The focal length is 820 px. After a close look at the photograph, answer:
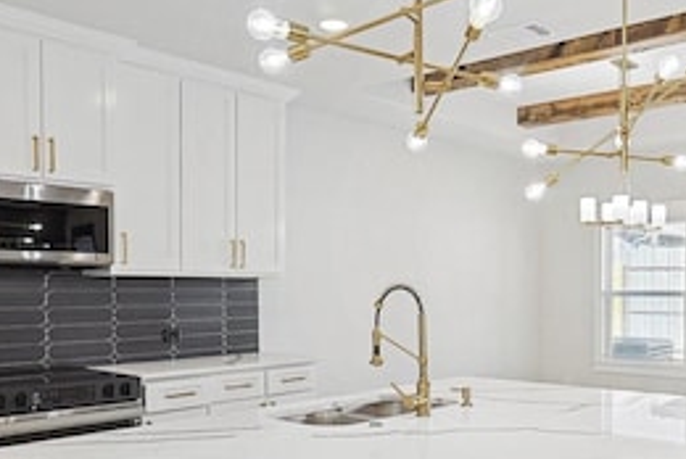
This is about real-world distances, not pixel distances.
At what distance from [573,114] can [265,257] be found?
2838mm

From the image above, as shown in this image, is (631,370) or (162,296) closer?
(162,296)

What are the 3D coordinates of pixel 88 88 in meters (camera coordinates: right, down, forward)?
(-1.21, -0.67, 4.14)

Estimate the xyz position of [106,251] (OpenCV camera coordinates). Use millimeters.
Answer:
(-1142, 122, 4135)

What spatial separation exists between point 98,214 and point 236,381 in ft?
3.62

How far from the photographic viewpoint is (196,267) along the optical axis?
458cm

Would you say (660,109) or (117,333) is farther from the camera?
(660,109)

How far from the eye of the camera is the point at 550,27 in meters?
4.07

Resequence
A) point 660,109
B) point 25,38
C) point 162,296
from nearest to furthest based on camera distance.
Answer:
point 25,38 < point 162,296 < point 660,109

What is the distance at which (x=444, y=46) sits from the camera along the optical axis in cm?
448

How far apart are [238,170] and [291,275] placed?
3.30 ft

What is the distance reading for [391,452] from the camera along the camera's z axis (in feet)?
6.89

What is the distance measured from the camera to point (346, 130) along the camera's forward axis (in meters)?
5.98

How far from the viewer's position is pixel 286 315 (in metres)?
5.48

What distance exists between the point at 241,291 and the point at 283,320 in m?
0.41

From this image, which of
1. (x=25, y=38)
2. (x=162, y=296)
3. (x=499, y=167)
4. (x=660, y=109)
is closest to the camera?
(x=25, y=38)

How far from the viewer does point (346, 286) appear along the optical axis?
5933 mm

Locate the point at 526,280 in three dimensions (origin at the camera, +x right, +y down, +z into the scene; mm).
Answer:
(1759, 500, 7658)

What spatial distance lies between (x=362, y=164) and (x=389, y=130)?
41cm

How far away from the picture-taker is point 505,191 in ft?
24.6

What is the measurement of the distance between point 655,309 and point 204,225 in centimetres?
428

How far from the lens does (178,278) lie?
4.87 m

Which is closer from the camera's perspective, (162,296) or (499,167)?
(162,296)
